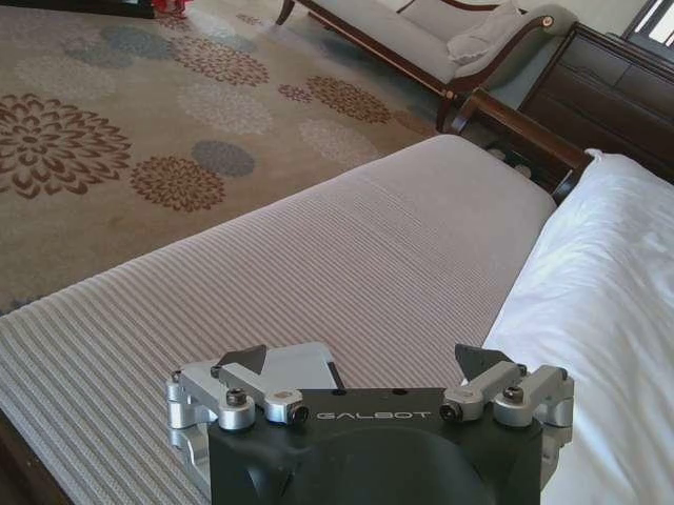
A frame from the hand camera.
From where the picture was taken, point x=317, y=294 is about 0.63 m away.
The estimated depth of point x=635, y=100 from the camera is 2.34 m.
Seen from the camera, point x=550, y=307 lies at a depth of 0.60 m.
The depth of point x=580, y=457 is 0.36 m.
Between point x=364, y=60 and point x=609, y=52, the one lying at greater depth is point x=364, y=60.
